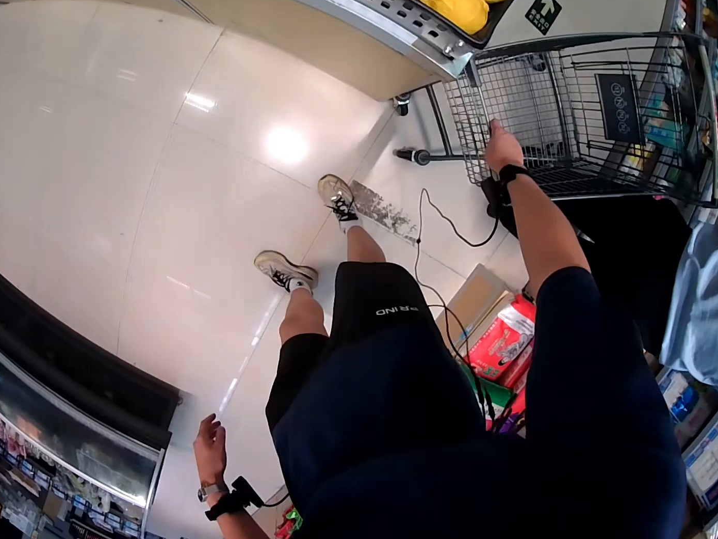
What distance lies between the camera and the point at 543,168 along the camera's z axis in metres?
0.848

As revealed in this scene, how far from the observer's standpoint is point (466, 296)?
1519 mm

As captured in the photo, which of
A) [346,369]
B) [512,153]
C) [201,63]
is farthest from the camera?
[201,63]

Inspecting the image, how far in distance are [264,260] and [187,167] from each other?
53.5 centimetres

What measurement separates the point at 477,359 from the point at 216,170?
1.366m

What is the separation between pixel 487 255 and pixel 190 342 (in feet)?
5.230

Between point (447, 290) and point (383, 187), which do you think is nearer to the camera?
point (383, 187)

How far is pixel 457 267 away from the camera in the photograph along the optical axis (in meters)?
1.474

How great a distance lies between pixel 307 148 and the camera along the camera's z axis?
1.190 meters

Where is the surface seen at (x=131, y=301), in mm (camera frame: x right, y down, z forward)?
(-1212, 151, 1375)

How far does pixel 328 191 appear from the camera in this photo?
119.7cm

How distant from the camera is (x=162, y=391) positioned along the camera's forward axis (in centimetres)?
149.8

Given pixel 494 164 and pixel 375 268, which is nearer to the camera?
pixel 494 164

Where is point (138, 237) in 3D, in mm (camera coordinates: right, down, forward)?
(-1037, -171, 1236)

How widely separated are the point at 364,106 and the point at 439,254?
74.4cm

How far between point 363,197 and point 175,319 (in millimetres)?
1131

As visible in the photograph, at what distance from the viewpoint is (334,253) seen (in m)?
1.341

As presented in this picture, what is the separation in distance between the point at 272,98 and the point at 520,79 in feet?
2.959

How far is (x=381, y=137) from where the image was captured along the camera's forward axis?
117.6 cm

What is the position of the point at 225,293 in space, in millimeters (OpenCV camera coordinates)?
(-637, 110, 1421)

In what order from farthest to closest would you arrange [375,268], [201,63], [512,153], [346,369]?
[201,63] > [375,268] > [512,153] > [346,369]

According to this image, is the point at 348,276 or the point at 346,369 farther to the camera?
the point at 348,276

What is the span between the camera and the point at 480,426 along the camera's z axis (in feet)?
1.308
